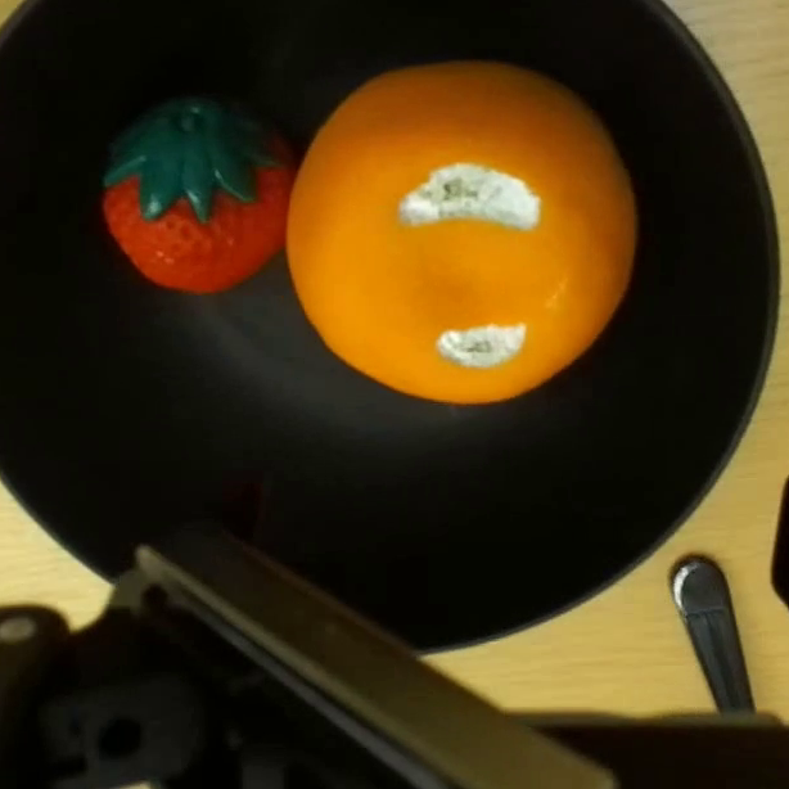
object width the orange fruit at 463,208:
7.1cm
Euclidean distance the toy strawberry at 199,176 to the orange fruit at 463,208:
6.3cm
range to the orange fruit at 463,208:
18.0cm
